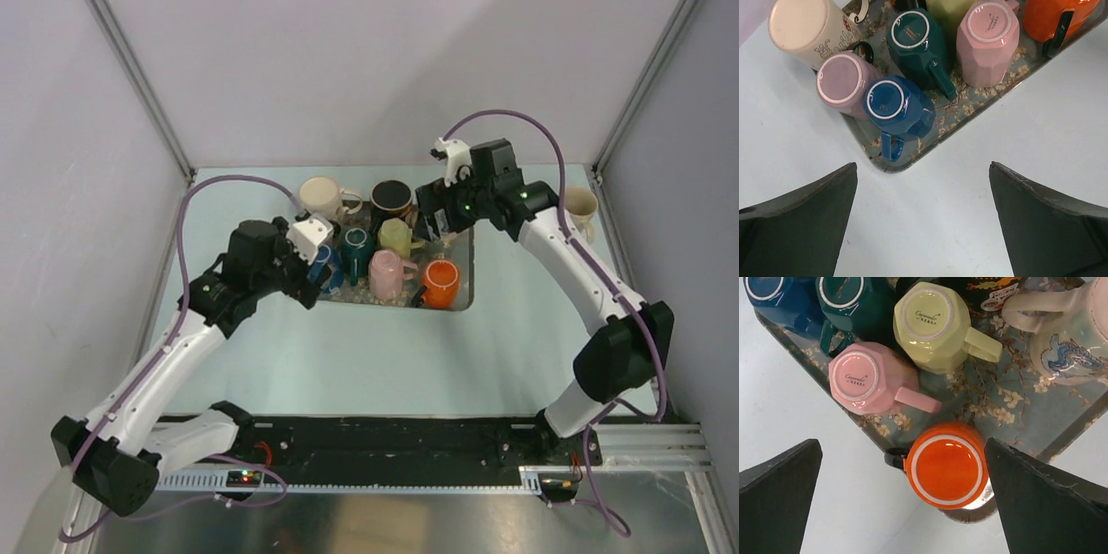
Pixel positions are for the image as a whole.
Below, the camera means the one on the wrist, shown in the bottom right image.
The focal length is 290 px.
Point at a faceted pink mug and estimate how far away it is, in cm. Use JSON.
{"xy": [864, 377], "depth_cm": 27.7}
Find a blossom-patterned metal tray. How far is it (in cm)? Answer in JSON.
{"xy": [991, 399], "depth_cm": 35.7}
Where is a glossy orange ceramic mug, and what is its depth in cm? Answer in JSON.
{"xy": [945, 465], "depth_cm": 28.8}
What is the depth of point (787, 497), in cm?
10.8
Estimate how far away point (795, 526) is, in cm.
11.6
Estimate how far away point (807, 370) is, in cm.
40.8
